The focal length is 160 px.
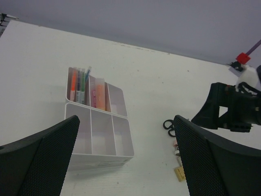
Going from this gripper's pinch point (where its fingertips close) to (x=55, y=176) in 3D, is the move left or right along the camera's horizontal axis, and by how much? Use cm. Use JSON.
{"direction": "left", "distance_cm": 4.4}

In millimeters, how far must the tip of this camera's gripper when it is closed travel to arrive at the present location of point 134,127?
325

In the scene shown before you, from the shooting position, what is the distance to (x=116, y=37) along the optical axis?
0.713 m

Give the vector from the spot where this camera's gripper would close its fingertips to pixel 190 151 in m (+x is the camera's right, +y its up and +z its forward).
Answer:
(0.048, -0.012, -0.038)

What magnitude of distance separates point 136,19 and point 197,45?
35.5 cm

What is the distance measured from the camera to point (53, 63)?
0.511 metres

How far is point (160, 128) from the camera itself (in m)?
0.496

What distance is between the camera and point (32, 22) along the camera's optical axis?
1.997ft

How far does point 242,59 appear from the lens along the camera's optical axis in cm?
33.3

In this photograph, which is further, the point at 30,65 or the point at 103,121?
the point at 30,65

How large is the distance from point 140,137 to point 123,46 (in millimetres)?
411

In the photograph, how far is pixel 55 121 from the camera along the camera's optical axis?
0.404m

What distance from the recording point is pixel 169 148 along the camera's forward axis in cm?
46.4

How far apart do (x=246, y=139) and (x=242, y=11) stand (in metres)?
0.545

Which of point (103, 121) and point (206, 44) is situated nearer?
point (103, 121)

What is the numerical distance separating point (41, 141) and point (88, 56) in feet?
1.757

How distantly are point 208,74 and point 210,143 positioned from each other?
0.786m

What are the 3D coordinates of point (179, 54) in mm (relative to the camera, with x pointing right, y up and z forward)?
(246, 238, 837)

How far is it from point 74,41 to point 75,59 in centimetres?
10.5

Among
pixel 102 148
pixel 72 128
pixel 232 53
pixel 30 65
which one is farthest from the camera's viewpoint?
pixel 232 53

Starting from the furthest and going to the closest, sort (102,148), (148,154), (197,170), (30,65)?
(30,65) → (148,154) → (102,148) → (197,170)

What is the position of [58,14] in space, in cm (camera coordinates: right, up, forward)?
(-28.5, 32.3, 60.1)

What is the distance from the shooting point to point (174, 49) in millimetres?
810

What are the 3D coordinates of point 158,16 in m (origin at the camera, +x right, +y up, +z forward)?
(0.106, 0.343, 0.657)

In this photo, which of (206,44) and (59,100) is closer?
(59,100)

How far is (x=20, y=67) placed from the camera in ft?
1.510

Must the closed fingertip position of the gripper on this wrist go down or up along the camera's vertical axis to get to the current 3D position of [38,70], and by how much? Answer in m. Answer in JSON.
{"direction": "up", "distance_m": 0.111}
